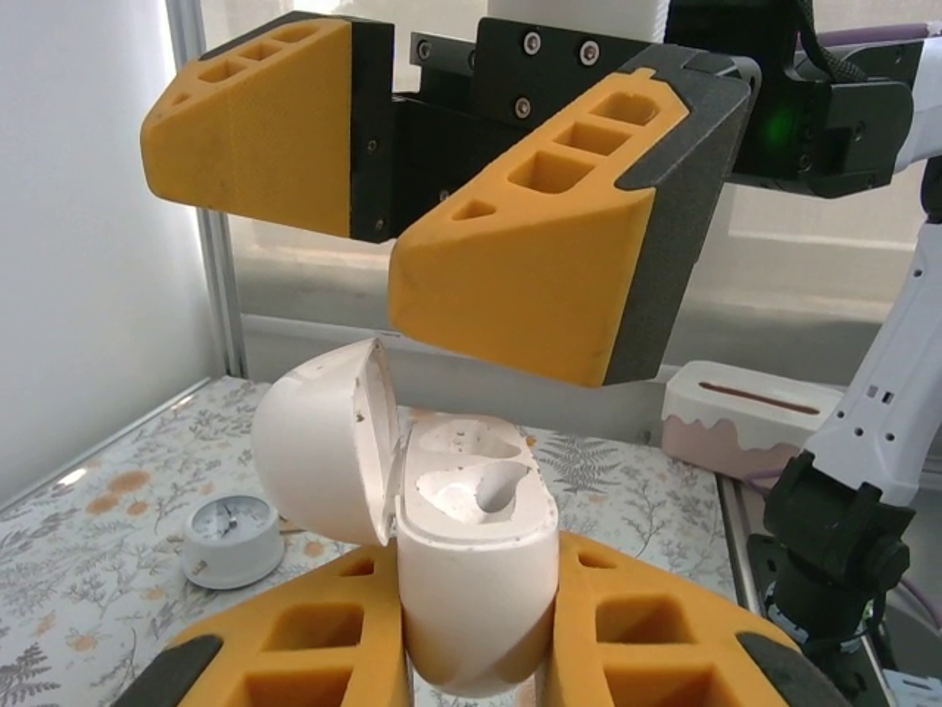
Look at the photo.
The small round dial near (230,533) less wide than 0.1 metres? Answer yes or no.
yes

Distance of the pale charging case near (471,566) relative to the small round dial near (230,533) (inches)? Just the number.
20.1

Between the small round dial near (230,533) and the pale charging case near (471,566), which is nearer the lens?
pale charging case

